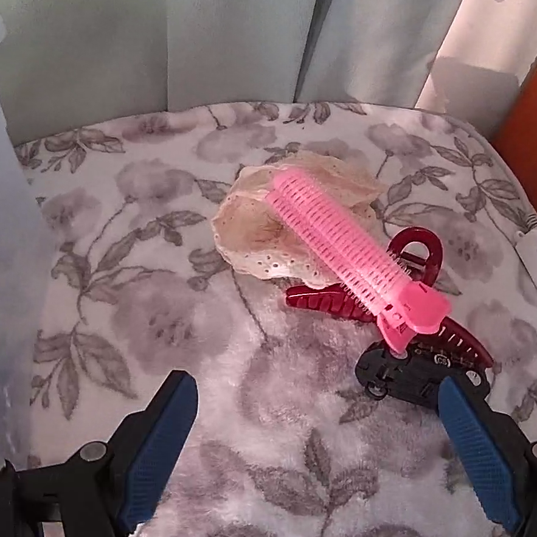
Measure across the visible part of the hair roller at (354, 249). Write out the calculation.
Actual size ≈ 10.3 cm
Edge pixels: (285, 167), (427, 334)
Size in the image = √((427 − 285)² + (334 − 167)²) = 219 px
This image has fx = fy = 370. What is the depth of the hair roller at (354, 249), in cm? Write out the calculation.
Depth = focal length × actual size / size in the image = 370 × 10.3 / 219 = 17.4 cm
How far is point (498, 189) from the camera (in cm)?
30.8
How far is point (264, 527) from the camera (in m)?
0.154
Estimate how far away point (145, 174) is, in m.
0.257
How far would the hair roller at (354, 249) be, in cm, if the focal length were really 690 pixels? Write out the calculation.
Depth = focal length × actual size / size in the image = 690 × 10.3 / 219 = 32.5 cm
